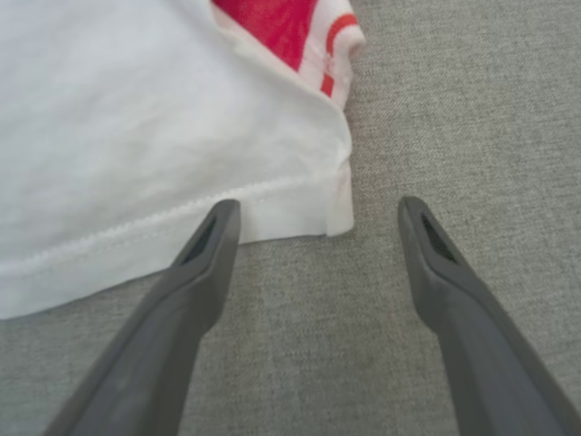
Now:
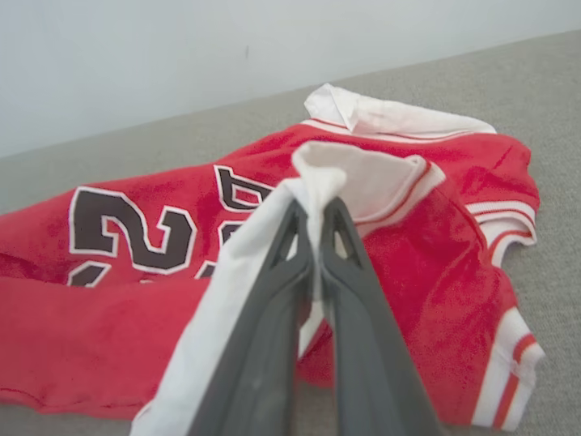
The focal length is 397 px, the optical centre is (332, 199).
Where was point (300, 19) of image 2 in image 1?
out of view
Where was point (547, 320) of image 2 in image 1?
[398, 35]
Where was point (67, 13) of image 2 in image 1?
out of view
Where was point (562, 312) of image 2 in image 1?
[418, 27]
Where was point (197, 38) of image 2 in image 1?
out of view
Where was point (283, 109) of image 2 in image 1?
out of view
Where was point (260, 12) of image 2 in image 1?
out of view
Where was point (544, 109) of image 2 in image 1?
out of view
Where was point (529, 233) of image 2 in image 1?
out of view
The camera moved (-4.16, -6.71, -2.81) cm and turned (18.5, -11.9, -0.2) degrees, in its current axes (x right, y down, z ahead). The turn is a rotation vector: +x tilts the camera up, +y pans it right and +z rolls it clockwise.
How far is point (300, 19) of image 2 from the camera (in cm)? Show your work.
Match in image 1: out of view, so can't triangulate
Depth ≈ 56.1 cm
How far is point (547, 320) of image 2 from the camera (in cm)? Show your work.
Match in image 1: (398, 35)
Lens distortion: small
Corrected for the turn = (398, 35) rotated by (-18.5, 11.9, 0.2) degrees = (479, 167)
Parallax in y = 167 − 320 = -153 px
Pixels from centre = 167 − 199 = -32 px
Depth = (focal length × move down − pixels from centre × move ahead) / parallax = (397 × (-6.71) − (-32) × (-2.81)) / (-153) = (-2663.87 − 89.92) / (-153) = -2753.79 / (-153) = 18.0 cm
